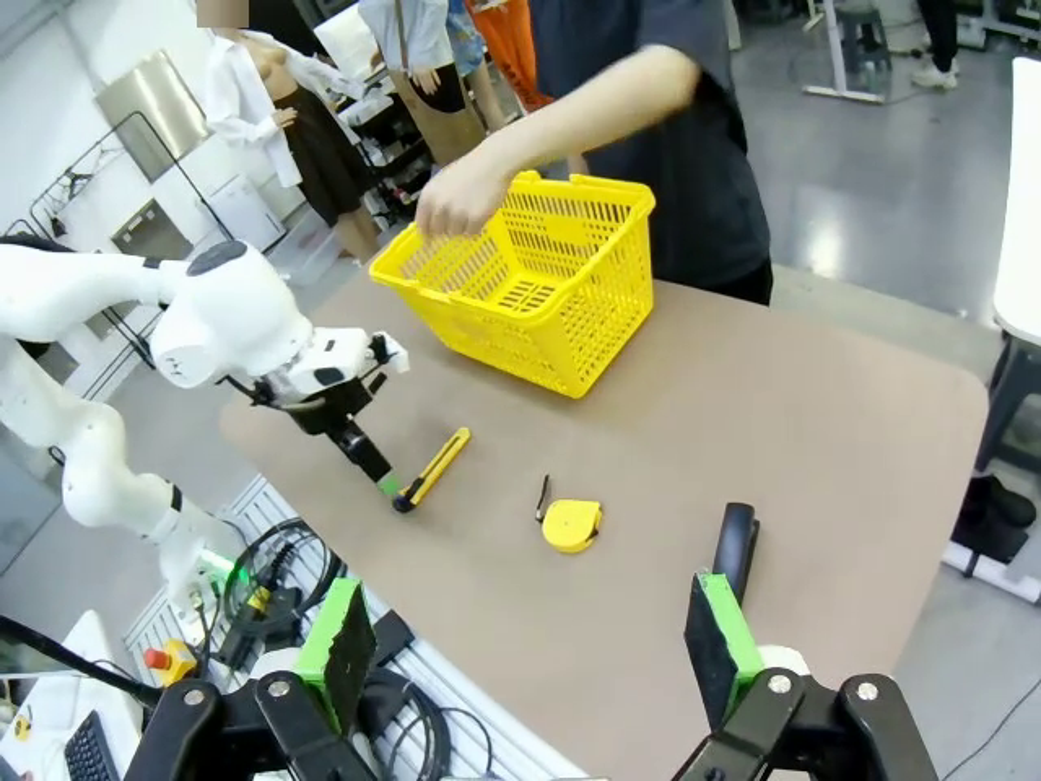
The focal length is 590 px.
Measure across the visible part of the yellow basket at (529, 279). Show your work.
Physical span ~ 27.8 cm
Edges: (481, 362), (554, 181)
Span in pixels = sqrt((554 - 481)**2 + (362 - 181)**2) = 195 px
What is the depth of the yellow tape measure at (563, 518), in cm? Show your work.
Physical span ~ 5.7 cm
Edges: (550, 544), (574, 500)
Span in pixels = sqrt((574 - 550)**2 + (544 - 500)**2) = 50 px
Distance = focal length * physical span / span in pixels = 590 * 5.7 / 50 = 67.3 cm
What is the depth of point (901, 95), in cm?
252.2
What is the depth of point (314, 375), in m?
0.574
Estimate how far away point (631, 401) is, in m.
0.736
